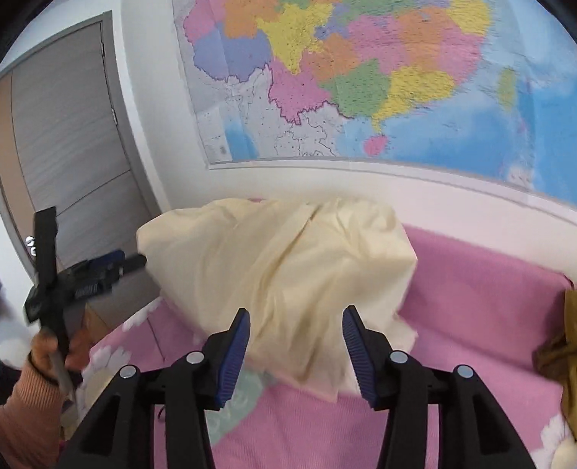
[INFO] the spot at <397, 189> z distance from camera: 27.3cm
[INFO] further back: the spot at <288, 428> or the spot at <367, 97>: The spot at <367, 97>
[INFO] range to the spot at <467, 324>: 22.8cm
[INFO] the spot at <136, 209> distance from lens: 111.4cm
[INFO] range the spot at <229, 442> to the spot at <397, 189>: 34.7cm
[INFO] viewer distance to the spot at <276, 309>: 19.9cm
[INFO] the spot at <229, 442> distance from viewpoint: 15.7cm
